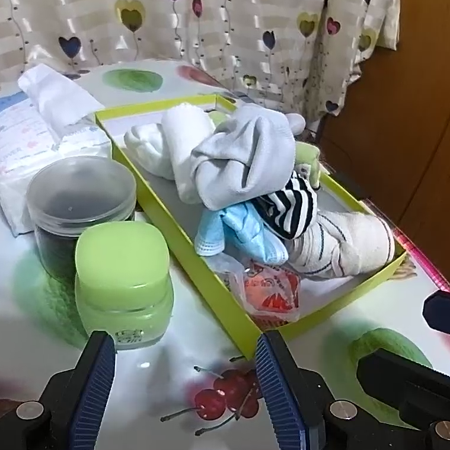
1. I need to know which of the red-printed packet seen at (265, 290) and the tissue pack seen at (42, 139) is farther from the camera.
the tissue pack
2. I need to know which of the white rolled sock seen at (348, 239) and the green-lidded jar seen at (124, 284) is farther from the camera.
the white rolled sock
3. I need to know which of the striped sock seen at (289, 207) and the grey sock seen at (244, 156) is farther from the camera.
the striped sock
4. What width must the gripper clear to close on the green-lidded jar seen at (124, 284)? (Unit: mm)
48 mm
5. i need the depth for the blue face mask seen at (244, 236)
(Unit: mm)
209 mm
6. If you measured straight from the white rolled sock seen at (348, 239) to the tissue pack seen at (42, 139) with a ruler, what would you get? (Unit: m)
0.220 m
